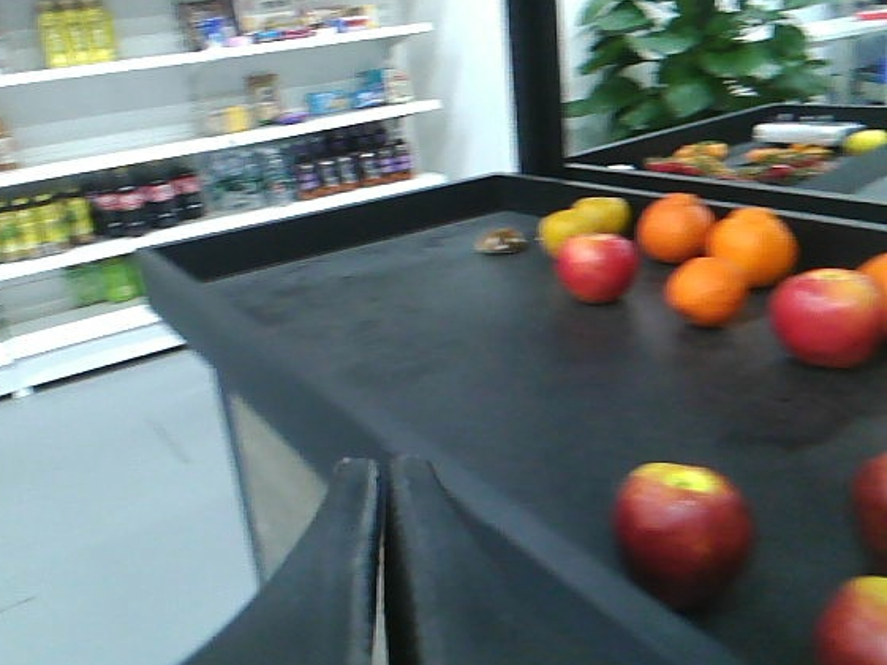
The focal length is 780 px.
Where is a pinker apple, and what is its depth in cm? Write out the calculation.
Pixel: (596, 262)
Edges: (557, 268), (637, 268)
Apparent size = 637 − 557 = 80 px
Real size ≈ 9.7 cm
Depth = focal length × real size / apparent size = 780 × 9.7 / 80 = 94.6 cm
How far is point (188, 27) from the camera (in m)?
2.881
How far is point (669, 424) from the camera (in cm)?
69.9
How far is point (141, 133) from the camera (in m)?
2.998
